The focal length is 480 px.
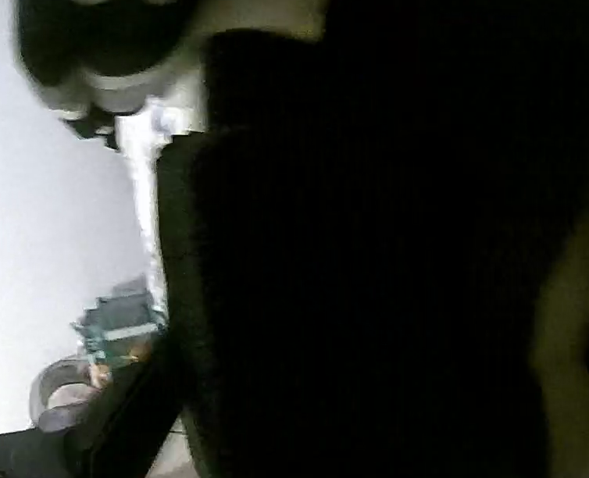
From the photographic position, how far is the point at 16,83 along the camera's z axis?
155.9cm

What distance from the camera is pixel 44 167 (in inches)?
63.72

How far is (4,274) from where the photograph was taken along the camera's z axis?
5.035 feet

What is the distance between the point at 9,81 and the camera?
1.55 metres

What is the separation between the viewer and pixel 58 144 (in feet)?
5.38

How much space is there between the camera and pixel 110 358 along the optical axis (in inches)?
55.39

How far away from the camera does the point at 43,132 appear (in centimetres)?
161.4

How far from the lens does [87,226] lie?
1696 millimetres

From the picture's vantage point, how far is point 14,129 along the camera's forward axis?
156.6cm
